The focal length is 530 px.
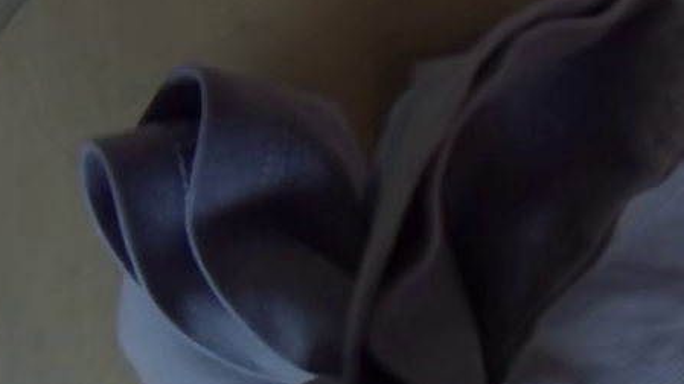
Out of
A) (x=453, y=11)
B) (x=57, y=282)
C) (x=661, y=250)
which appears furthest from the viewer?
(x=57, y=282)

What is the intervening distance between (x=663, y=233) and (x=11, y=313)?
1.311 feet

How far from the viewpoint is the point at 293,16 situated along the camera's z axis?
251 mm

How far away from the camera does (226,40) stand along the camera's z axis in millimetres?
261

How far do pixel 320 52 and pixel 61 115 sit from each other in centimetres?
17.6

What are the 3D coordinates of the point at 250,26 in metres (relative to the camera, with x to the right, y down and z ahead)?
(-0.048, -0.084, 0.257)

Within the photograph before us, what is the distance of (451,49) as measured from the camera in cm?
22.8

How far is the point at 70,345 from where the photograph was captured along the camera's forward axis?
300 mm

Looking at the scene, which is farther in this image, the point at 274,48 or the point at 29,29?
the point at 29,29

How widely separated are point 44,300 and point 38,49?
6.56 inches

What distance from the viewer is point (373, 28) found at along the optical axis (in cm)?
24.0

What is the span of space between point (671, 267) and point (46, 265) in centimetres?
34.6

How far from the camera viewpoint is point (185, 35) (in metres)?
0.27

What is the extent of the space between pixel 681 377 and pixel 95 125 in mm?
323

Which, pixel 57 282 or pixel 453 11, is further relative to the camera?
pixel 57 282

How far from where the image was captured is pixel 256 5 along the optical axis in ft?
0.85

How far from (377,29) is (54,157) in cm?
21.4

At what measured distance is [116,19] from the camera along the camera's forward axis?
28.5 cm

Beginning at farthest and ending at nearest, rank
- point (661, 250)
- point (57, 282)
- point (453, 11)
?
point (57, 282) → point (453, 11) → point (661, 250)

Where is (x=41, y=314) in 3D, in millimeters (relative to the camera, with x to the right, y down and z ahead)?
(-207, 74, 309)

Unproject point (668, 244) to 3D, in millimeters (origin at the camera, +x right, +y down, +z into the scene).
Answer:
(120, 17, 168)

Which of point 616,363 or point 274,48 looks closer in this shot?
point 616,363

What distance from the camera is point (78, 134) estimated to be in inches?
11.51
